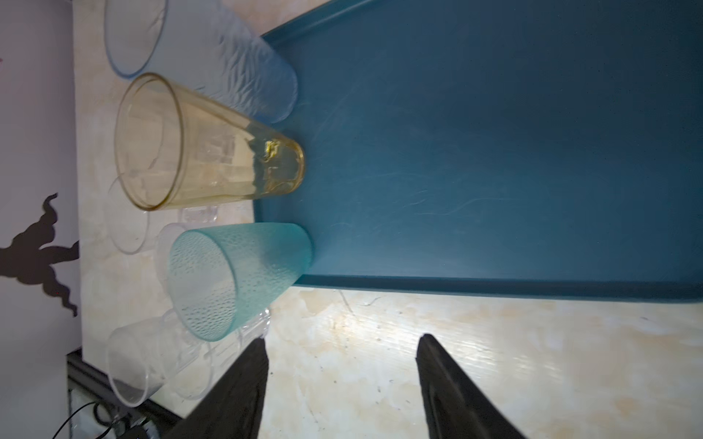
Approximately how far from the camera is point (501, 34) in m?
0.20

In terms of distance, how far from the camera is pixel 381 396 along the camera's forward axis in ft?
0.83

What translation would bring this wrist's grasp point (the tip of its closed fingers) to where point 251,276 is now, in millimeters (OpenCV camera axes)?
(-67, -7, 85)

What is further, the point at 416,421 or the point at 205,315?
the point at 416,421

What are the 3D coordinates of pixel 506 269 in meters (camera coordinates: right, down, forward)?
(0.136, 0.045, 0.203)

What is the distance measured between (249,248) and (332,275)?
10.6 centimetres

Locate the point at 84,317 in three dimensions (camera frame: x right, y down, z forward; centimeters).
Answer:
(-52.2, 20.1, 49.8)

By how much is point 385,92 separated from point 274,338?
0.956ft

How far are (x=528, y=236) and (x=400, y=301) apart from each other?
0.396ft

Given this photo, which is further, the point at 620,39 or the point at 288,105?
the point at 288,105

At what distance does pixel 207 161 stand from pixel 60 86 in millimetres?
628

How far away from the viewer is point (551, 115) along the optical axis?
0.617 feet

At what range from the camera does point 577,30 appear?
0.18 meters

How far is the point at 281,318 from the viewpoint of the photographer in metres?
0.30

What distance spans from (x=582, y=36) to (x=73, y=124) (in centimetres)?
82.3

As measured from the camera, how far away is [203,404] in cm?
6.5

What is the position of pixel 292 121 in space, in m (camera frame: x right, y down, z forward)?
(-0.057, -0.096, 0.281)

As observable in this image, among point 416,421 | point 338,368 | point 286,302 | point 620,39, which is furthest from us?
point 286,302

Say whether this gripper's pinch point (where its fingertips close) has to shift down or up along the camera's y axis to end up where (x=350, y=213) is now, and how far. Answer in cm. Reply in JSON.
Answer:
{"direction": "up", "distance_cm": 4.9}

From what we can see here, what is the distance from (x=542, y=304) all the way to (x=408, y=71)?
21.8 centimetres

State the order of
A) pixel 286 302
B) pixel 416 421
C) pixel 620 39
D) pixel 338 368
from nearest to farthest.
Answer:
pixel 620 39
pixel 416 421
pixel 338 368
pixel 286 302

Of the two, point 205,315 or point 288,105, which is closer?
point 205,315

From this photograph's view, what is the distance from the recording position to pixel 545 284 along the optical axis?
19.3cm

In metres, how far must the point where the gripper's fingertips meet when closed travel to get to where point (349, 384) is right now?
0.21

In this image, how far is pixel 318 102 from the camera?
0.27 m

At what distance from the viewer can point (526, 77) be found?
7.63 inches

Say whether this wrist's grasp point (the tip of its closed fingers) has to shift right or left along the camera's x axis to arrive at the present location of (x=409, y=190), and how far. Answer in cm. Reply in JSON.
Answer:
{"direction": "right", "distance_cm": 6.2}
